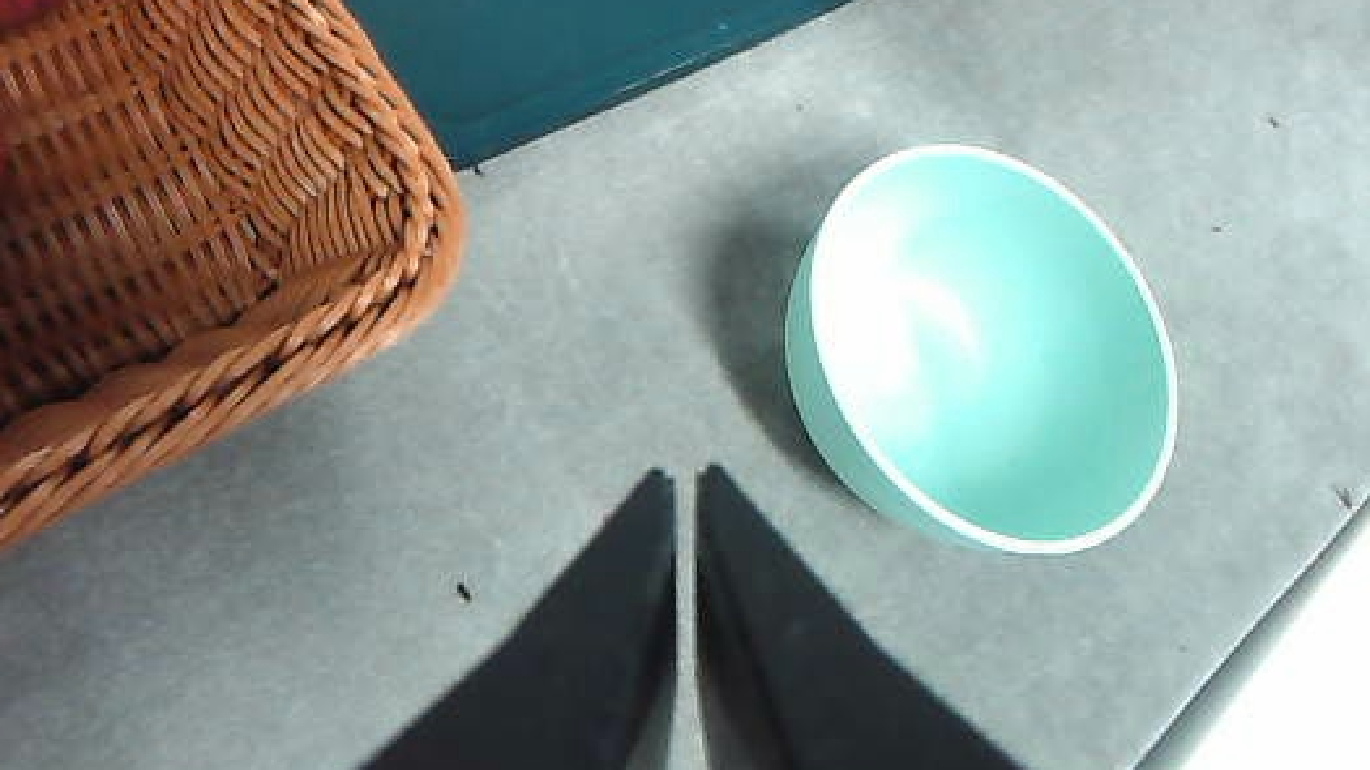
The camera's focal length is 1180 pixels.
If the camera wanted to lean toward the basket at x=236, y=217, which way would it lean, right or left?
1: left 2: right
1: left
Splitting the image down the middle, would the left piece hold less or more of the bowl at x=977, y=348 than the right piece?
1: less 2: more
1: less
